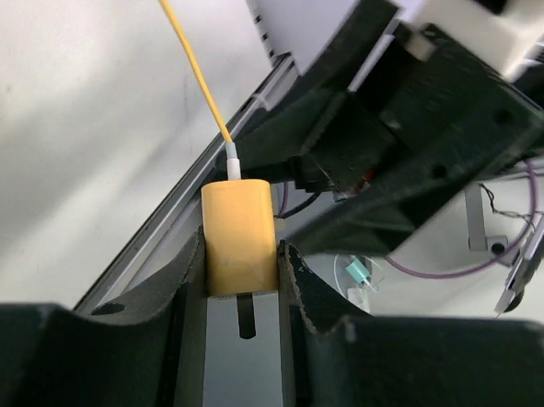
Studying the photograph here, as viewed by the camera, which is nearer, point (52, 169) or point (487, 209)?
point (52, 169)

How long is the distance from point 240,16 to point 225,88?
0.131m

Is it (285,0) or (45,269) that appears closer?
(45,269)

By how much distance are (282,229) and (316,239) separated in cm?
36.1

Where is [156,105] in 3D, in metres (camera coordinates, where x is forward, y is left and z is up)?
(0.343, 0.111, 0.095)

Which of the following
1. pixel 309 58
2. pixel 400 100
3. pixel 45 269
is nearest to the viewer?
pixel 400 100

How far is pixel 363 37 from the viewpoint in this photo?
0.185 m

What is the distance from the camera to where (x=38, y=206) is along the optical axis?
0.775ft

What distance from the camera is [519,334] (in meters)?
0.033

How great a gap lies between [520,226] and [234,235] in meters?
0.780

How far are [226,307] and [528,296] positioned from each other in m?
1.145

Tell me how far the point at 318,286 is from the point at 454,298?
1.109m

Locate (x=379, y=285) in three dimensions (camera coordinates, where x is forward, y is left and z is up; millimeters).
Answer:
(1098, -326, -248)

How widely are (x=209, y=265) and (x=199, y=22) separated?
14.95 inches

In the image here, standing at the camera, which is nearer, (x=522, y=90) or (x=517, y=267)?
(x=522, y=90)

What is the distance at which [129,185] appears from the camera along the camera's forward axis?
0.305 metres

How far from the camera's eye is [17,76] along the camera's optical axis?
0.233m

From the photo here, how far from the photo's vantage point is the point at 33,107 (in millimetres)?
240

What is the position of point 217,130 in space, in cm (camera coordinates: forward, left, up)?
(42.8, 6.5, 8.8)

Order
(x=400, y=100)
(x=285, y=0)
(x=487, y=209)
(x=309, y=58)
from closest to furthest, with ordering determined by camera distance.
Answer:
(x=400, y=100), (x=285, y=0), (x=309, y=58), (x=487, y=209)

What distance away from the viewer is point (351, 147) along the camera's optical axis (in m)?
0.215

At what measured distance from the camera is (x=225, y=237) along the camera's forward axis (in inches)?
5.06

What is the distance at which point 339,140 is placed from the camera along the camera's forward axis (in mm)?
220
